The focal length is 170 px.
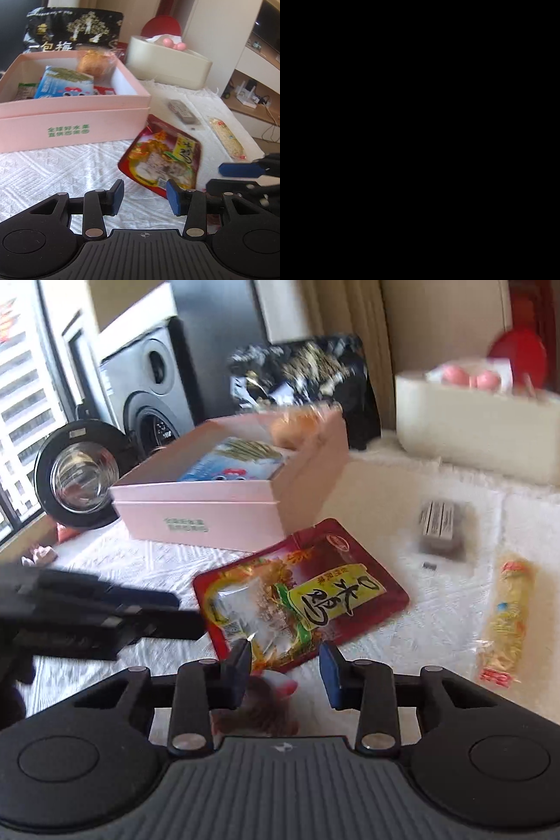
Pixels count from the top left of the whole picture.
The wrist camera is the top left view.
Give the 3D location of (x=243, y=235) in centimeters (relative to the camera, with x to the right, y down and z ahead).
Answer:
(4.1, 3.9, 5.1)

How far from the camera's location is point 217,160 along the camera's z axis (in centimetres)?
25.3

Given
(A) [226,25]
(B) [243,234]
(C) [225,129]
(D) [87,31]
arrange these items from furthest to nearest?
(A) [226,25] → (D) [87,31] → (C) [225,129] → (B) [243,234]

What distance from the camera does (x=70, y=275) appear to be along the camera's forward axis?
0.037 metres

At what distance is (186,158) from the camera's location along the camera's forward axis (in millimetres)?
219

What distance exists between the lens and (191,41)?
87.2cm

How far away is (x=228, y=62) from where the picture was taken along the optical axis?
37.87 inches

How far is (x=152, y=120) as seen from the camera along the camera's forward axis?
0.830 ft

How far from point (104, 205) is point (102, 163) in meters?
0.104

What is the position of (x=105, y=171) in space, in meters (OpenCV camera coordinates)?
(-0.039, 0.035, 0.189)

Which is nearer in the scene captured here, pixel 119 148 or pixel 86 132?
pixel 86 132

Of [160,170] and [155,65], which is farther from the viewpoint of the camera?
[155,65]

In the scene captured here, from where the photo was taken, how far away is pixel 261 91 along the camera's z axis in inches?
58.86

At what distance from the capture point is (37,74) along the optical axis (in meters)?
0.281

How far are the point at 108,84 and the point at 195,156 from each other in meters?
0.221

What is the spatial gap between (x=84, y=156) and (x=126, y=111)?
73mm

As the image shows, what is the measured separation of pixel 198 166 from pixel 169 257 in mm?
188

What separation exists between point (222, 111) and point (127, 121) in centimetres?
30.9

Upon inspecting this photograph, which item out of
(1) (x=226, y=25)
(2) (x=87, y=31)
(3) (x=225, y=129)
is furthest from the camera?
(1) (x=226, y=25)

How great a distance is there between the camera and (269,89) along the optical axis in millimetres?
1468

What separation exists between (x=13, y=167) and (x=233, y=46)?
1.233 m

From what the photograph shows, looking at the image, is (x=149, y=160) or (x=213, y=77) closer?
(x=149, y=160)

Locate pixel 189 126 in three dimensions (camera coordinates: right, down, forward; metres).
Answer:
(0.090, -0.024, 0.304)
